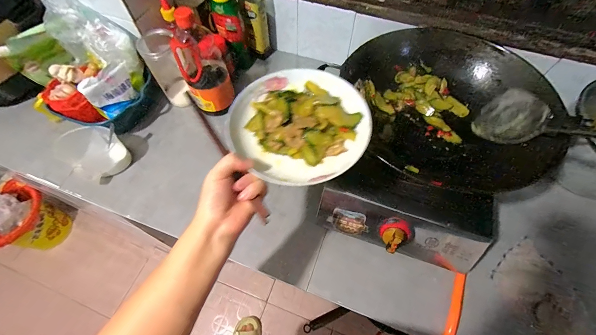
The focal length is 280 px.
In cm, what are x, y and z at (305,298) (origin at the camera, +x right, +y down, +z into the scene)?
(3.2, 56.5, 118.7)

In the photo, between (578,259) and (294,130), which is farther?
(578,259)

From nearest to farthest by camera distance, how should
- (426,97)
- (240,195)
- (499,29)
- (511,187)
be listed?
(240,195) < (511,187) < (426,97) < (499,29)

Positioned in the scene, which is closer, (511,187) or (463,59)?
(511,187)

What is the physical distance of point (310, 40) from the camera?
75.1cm

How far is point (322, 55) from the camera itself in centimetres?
77.2

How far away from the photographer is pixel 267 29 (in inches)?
29.15

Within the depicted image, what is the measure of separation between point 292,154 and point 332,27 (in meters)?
0.482

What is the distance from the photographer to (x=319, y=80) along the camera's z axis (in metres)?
0.421

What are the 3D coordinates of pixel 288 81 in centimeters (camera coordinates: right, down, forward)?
(-1.5, -13.4, 42.8)

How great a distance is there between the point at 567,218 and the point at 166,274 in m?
0.734

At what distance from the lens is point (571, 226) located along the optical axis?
54.8 centimetres

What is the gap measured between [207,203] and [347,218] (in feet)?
0.912

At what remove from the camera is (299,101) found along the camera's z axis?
39.9 cm

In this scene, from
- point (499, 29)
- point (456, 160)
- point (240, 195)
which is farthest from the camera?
point (499, 29)

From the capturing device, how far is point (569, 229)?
0.546 meters

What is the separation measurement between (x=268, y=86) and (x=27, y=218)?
1.286 metres

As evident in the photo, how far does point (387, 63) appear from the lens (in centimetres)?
55.7

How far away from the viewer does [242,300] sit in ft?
3.797

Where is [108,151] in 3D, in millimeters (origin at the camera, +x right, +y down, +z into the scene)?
(-408, -34, 596)

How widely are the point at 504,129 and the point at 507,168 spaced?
0.065 meters

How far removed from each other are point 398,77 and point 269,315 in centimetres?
105.2

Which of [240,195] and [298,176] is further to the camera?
[298,176]
